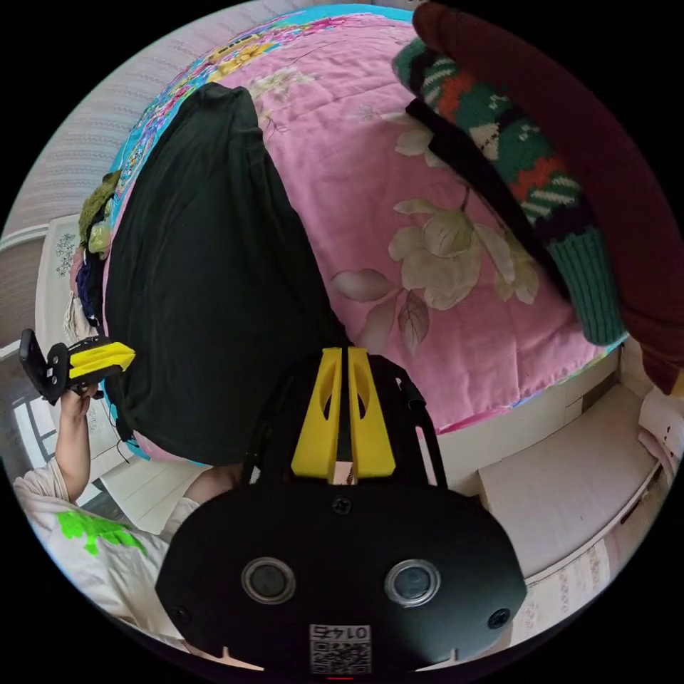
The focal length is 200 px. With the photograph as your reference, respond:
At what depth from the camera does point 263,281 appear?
0.784ft

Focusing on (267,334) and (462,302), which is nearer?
(462,302)

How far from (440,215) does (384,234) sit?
65 mm

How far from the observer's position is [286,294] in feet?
0.784

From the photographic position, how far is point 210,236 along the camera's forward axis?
0.230 metres

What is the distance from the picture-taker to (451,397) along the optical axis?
0.710 ft

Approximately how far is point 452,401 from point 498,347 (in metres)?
0.084

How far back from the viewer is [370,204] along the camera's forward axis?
0.180m

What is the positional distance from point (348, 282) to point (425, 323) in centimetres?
9.2

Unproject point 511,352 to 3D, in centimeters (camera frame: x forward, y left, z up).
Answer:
(17.5, -18.5, -0.2)

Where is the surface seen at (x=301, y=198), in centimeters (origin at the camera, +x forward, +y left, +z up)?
(19.4, 4.9, 18.0)

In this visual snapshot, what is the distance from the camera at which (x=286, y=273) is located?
0.227 metres

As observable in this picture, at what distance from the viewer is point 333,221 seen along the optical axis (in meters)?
0.194

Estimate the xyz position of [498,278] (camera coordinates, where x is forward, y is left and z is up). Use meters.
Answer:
(0.162, -0.160, 0.075)

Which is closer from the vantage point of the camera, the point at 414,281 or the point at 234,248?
the point at 414,281

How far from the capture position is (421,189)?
0.163 metres

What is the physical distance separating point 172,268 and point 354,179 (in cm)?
32.7

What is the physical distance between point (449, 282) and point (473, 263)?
0.034 metres

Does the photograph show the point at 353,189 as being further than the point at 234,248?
No

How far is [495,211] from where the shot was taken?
14.6 centimetres

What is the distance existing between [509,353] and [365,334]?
0.165 m
